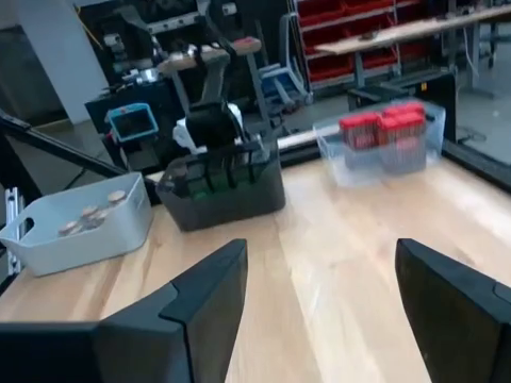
the dark tray at pixel (226, 199) camera depth: 52 centimetres.
the dark tray at pixel (226, 199) side-to-side offset: 11 centimetres left.
